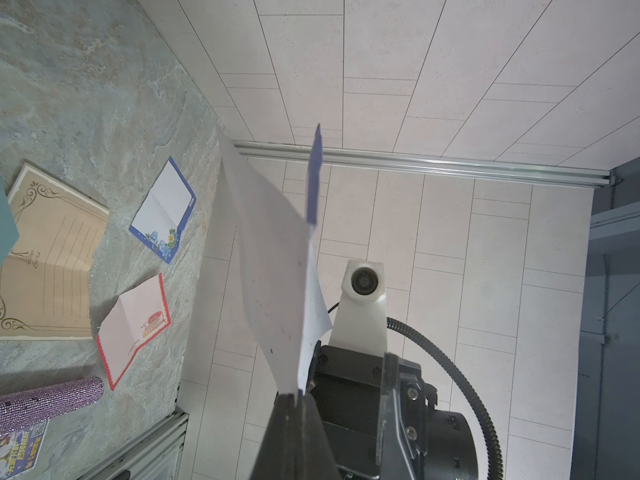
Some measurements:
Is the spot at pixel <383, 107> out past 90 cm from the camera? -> No
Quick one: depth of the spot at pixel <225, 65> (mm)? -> It's 503 mm away.
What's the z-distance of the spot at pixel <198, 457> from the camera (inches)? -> About 26.3 in from the camera.
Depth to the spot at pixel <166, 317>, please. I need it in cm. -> That's 53.3 cm.
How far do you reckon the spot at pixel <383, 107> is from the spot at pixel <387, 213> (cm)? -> Around 24.7 cm, point to point.
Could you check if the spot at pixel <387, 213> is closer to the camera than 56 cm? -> No
